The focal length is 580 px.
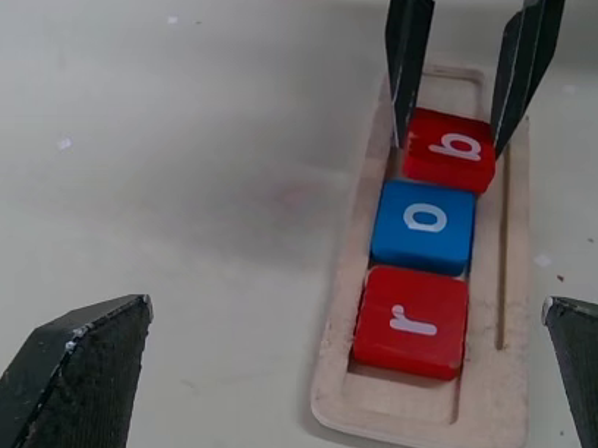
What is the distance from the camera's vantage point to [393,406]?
0.508 ft

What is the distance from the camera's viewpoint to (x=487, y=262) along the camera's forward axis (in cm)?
18.3

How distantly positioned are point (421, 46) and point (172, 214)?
0.103 m

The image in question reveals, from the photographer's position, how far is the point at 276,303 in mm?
175

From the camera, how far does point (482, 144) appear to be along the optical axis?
0.662ft

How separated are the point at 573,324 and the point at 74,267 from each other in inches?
5.82

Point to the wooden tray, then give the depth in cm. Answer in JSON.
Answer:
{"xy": [509, 357], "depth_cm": 16.1}

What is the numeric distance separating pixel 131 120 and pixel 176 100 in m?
0.021

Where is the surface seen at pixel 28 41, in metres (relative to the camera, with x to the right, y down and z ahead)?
(-0.121, -0.082, 0.263)

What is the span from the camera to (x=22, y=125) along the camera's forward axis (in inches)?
8.94

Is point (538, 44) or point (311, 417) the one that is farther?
point (538, 44)

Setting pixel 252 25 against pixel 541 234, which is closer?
pixel 541 234

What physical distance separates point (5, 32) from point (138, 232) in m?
0.142

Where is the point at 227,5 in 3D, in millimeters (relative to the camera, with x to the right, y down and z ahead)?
(-34, -104, 282)

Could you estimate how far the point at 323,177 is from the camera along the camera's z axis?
8.29 inches

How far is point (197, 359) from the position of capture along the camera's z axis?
0.163 metres

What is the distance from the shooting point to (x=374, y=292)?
17.2 centimetres

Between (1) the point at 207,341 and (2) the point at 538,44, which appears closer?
(1) the point at 207,341
